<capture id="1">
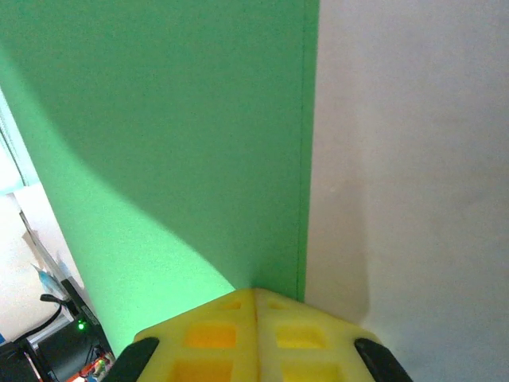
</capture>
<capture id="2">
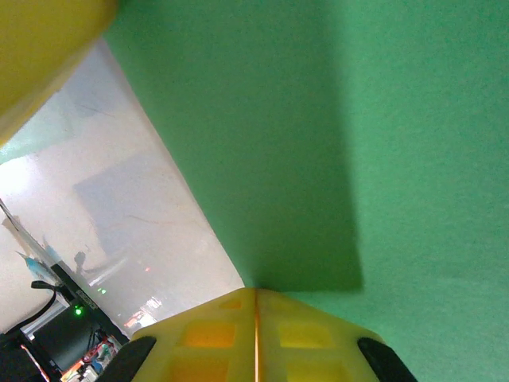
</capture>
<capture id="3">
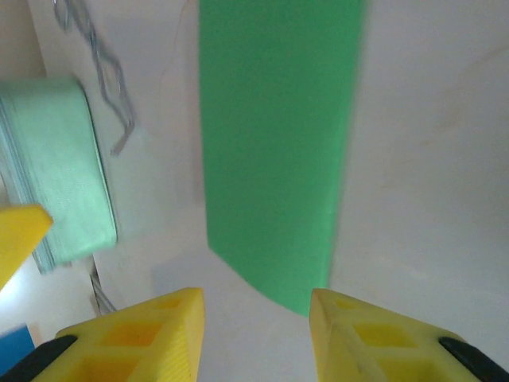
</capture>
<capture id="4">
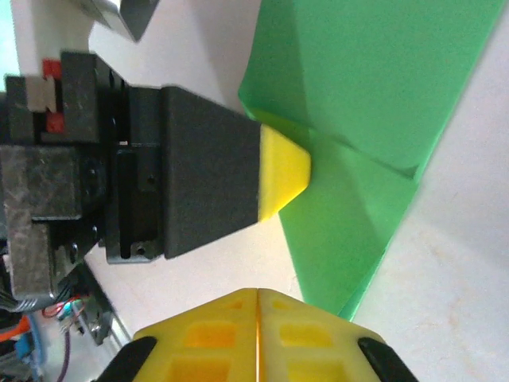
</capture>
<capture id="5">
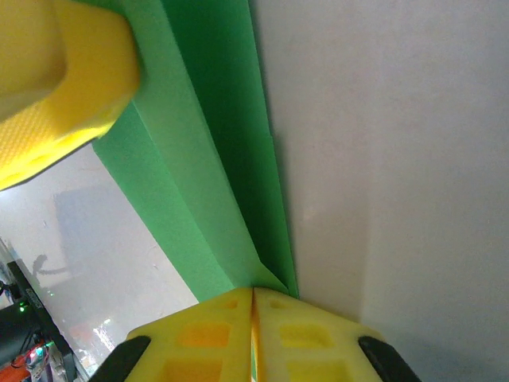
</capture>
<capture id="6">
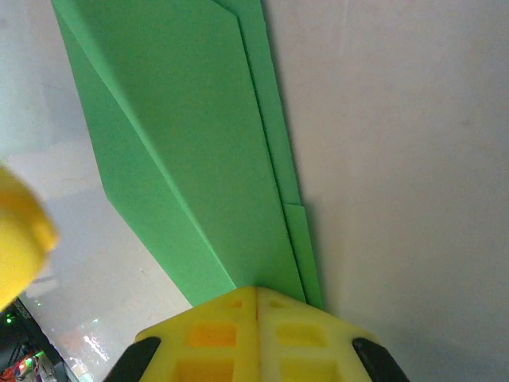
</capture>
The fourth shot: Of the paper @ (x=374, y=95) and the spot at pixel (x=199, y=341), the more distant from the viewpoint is the paper @ (x=374, y=95).
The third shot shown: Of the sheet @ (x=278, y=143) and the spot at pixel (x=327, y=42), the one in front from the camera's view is the spot at pixel (x=327, y=42).
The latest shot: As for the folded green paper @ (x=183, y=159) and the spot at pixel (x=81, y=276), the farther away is the spot at pixel (x=81, y=276).
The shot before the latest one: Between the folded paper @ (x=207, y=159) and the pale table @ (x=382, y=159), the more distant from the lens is the folded paper.
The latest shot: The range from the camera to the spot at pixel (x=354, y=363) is 0.056 m.
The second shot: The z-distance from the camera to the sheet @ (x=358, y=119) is 0.054 m.
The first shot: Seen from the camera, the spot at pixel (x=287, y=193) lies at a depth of 0.069 m.
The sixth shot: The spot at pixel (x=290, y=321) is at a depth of 0.071 m.
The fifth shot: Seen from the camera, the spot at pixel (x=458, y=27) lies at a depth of 0.045 m.
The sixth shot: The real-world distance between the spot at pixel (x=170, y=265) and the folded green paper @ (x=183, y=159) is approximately 0.051 m.
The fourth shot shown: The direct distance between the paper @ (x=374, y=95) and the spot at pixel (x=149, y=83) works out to 0.170 m.
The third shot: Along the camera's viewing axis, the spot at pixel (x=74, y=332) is 0.065 m out.
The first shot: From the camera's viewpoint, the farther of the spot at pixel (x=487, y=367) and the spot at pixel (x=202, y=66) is the spot at pixel (x=202, y=66).
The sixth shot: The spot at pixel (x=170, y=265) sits 0.121 m from the camera.
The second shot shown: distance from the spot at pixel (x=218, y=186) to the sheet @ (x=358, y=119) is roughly 0.040 m
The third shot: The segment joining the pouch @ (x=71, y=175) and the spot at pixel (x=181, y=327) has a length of 0.349 m.
